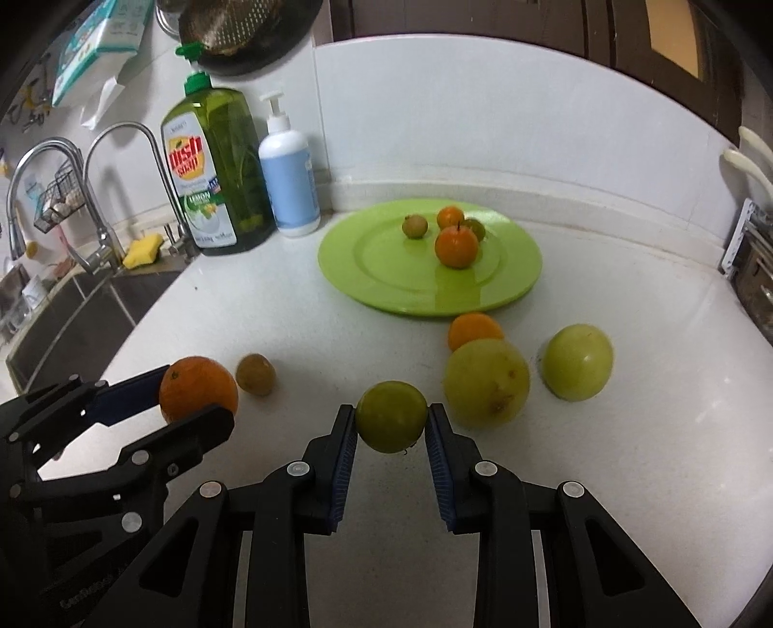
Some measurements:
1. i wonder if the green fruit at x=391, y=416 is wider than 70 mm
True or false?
false
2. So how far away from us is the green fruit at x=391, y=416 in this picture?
around 0.107 m
